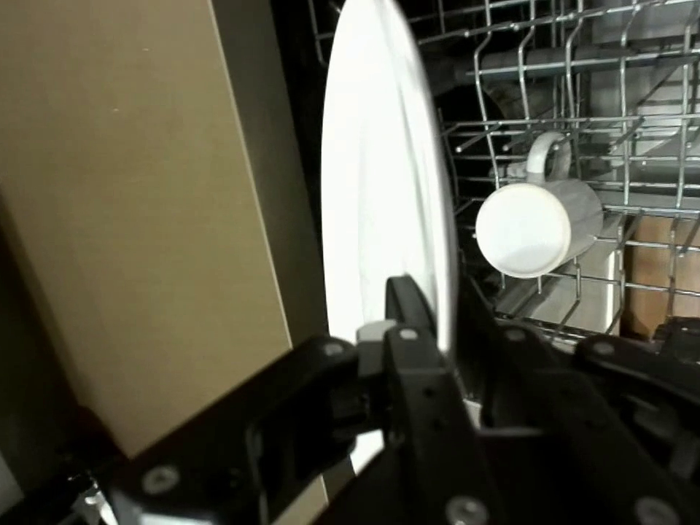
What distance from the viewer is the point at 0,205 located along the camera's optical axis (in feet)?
2.11

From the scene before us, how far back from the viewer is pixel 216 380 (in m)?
0.44

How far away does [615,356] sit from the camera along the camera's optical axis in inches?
4.68

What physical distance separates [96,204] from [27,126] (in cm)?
11.2

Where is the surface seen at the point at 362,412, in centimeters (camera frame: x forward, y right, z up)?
(12.2, 0.3, -3.4)

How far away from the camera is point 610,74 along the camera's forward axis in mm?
460

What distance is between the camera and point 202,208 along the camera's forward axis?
34.4 centimetres

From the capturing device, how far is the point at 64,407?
0.86 m

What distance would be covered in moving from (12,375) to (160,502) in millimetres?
870

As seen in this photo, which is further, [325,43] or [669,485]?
[325,43]

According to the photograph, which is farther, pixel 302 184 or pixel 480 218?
pixel 480 218

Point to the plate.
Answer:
(371, 166)

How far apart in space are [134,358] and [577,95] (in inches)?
19.45

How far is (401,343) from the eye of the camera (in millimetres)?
126

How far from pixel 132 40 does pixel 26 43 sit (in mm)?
162

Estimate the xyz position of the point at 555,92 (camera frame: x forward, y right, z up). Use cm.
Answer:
(48.5, 18.5, 15.3)

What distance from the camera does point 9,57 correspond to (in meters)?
0.45

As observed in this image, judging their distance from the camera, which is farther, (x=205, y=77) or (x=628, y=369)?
(x=205, y=77)
